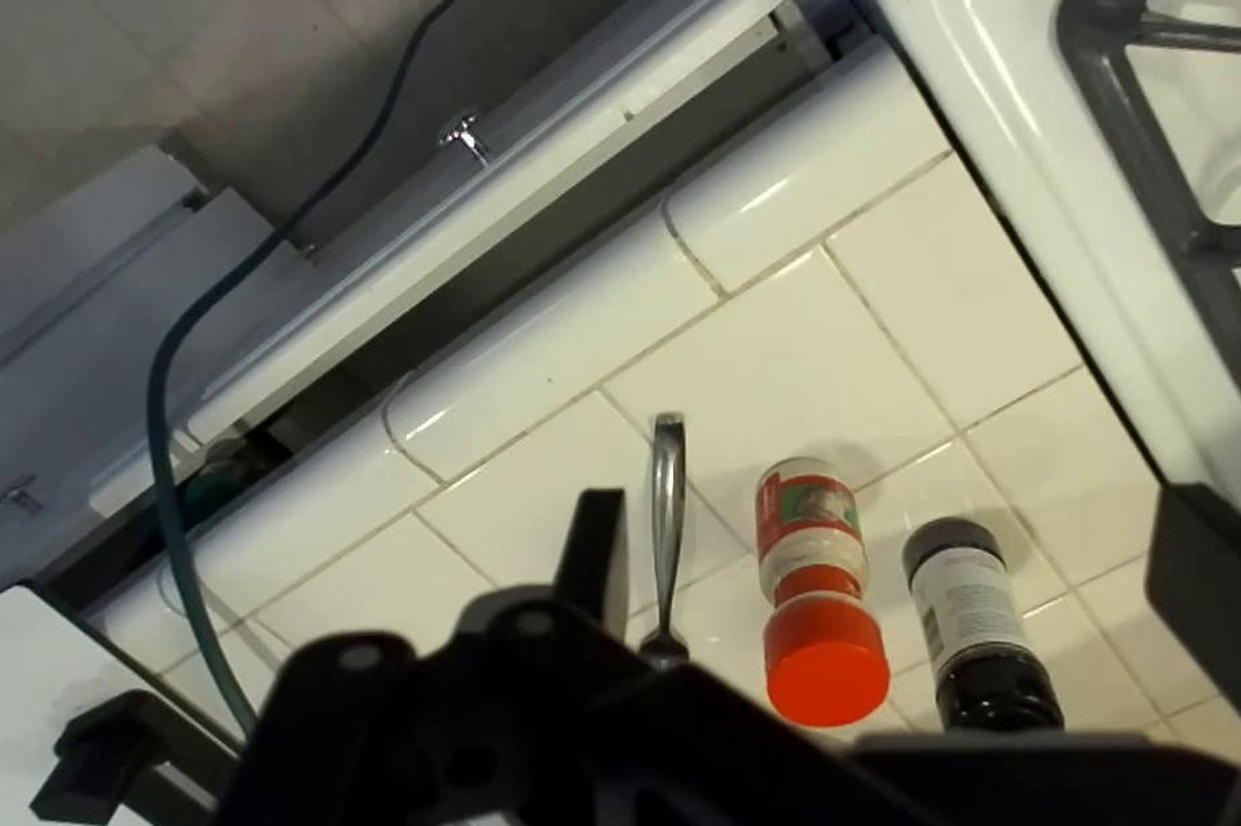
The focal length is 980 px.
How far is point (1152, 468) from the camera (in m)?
0.441
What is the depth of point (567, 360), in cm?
40.3
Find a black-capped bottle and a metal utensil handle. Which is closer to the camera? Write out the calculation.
Black-capped bottle: pixel (992, 678), depth ~ 36.3 cm
Metal utensil handle: pixel (667, 432), depth ~ 41.5 cm
Compare the depths: 36.3 < 41.5
Closer to the camera: black-capped bottle
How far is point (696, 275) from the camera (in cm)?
38.3
